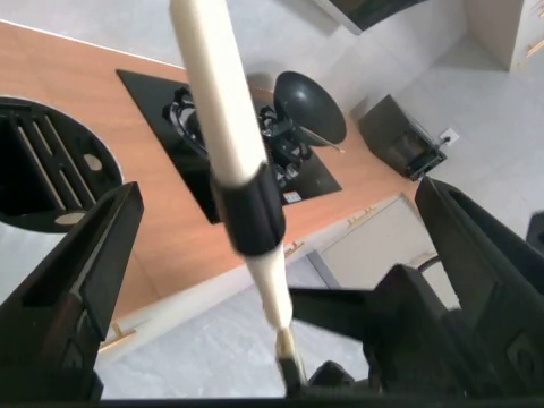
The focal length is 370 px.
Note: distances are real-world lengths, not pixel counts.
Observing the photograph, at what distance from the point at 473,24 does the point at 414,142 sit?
554mm

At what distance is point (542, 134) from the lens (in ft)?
5.574

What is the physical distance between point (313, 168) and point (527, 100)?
3.987 ft

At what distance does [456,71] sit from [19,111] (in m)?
1.978

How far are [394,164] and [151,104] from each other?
1.249 m

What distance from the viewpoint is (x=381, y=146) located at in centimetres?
169.3

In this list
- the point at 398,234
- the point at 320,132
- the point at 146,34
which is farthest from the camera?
the point at 398,234

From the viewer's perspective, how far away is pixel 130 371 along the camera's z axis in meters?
1.210

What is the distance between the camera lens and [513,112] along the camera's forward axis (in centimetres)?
174.1

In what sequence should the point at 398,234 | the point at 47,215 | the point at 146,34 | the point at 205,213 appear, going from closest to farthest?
the point at 47,215 < the point at 205,213 < the point at 146,34 < the point at 398,234

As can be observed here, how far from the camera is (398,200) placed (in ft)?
5.364

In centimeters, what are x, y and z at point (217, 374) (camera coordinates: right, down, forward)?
(-22.8, 69.9, 149.5)

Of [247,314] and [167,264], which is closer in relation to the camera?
[167,264]

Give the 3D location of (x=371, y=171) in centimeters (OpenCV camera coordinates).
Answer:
(39.3, -12.9, 151.3)

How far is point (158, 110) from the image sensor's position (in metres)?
0.807

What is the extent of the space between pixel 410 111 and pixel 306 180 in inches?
44.77

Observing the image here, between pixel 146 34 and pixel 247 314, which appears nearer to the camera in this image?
pixel 146 34

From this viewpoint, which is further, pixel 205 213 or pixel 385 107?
pixel 385 107

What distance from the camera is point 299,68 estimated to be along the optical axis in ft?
4.538

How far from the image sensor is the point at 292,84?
1.212 m

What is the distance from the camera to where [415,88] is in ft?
6.322

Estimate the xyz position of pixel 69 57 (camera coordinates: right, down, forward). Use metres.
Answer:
(-0.393, -0.284, 0.697)
